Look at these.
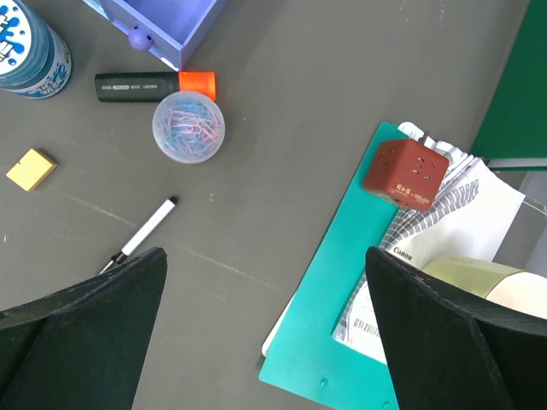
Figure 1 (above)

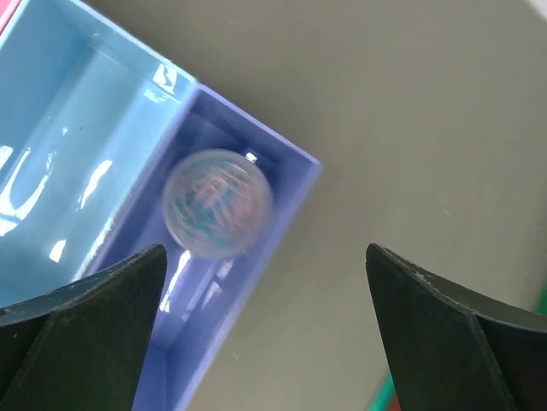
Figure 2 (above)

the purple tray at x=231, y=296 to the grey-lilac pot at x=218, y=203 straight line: 5.3 cm
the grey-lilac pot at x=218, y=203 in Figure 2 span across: 6.0 cm
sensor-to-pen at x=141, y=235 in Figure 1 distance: 32.0 cm
